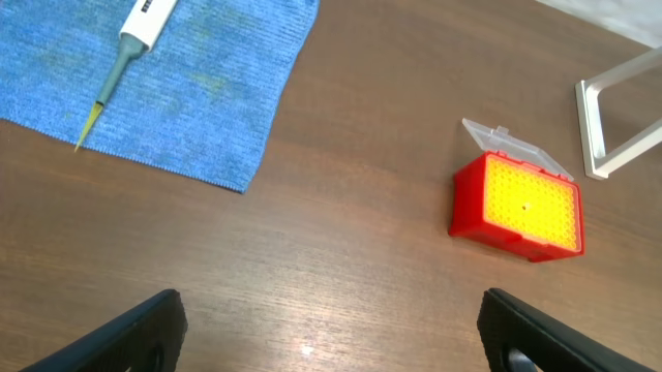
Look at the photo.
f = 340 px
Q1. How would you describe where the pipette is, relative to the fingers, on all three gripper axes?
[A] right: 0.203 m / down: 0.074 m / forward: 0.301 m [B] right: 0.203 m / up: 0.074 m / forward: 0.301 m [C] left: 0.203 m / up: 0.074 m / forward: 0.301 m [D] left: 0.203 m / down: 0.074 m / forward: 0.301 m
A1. C

